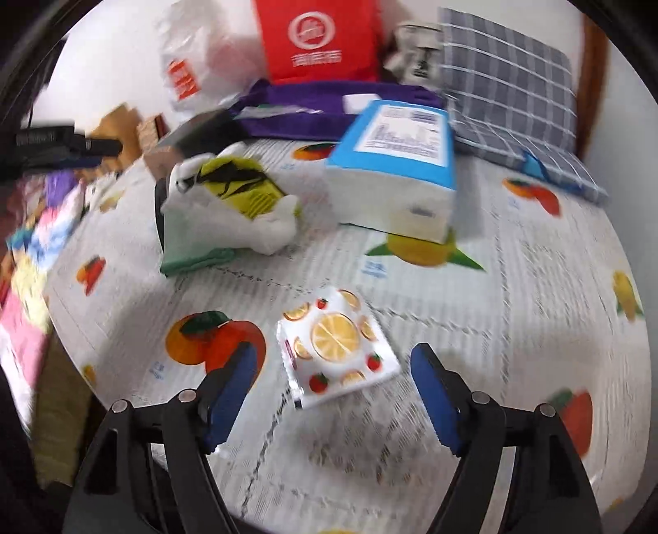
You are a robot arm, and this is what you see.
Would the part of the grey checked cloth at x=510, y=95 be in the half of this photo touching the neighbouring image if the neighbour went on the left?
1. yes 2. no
2. no
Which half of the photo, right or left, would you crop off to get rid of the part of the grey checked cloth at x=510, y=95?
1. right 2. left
1. right
